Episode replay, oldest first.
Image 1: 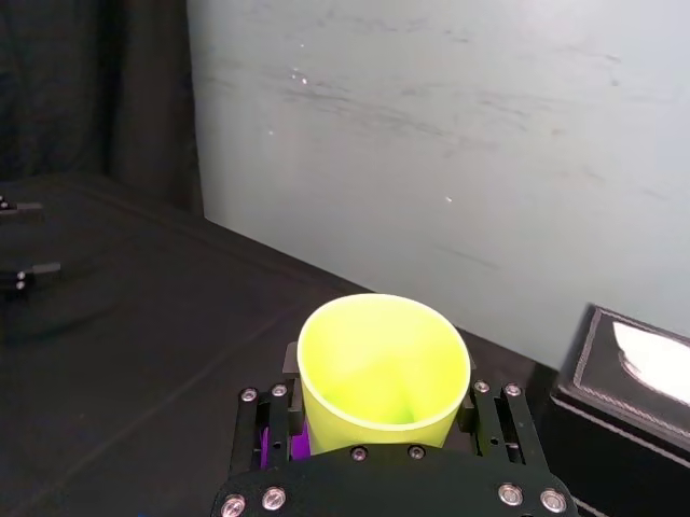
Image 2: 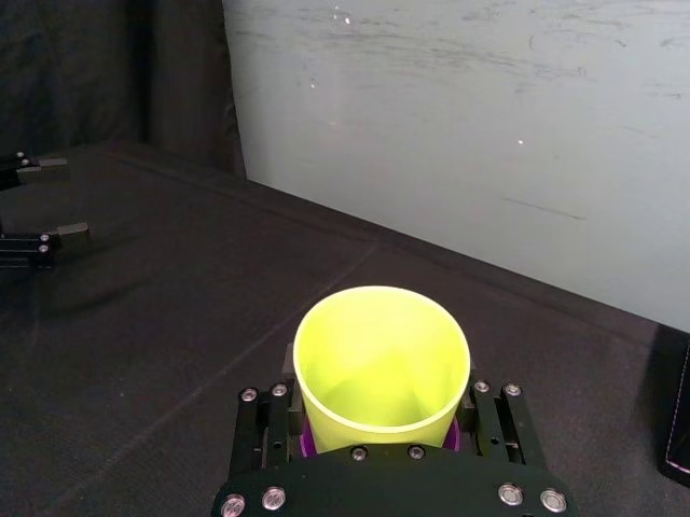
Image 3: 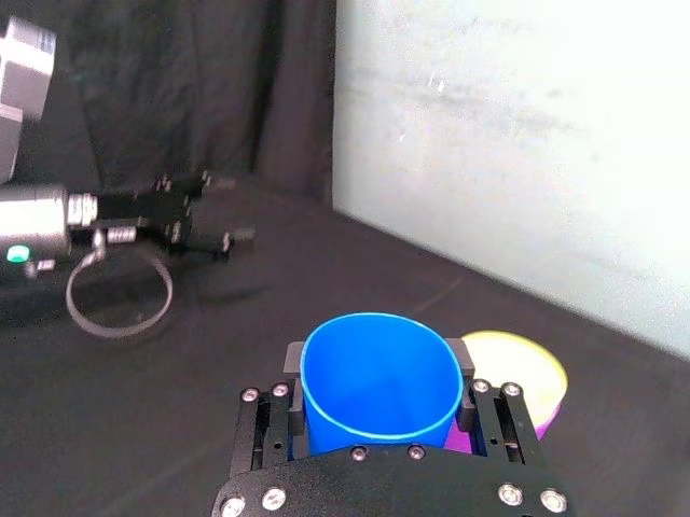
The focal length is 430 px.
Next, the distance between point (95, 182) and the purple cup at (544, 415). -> 0.775 m.
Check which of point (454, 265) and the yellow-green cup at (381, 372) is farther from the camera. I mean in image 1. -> Point (454, 265).
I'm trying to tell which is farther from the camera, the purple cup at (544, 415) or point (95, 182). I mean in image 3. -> Point (95, 182).
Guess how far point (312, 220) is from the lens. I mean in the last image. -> 0.661 m.
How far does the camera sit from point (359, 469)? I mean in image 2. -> 0.118 m.
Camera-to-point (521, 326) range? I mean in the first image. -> 0.707 m.
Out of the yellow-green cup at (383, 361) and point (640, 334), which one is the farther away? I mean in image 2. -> Point (640, 334).
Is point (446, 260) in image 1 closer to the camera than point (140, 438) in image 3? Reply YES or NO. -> NO.
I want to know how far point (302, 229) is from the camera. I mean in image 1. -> 0.922 m.
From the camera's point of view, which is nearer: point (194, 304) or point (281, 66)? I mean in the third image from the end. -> Point (194, 304).
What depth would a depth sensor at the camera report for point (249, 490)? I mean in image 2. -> 0.113 m.
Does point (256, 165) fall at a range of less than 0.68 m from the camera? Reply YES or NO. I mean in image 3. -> NO.
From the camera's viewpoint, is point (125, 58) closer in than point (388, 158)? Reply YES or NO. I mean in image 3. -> YES.
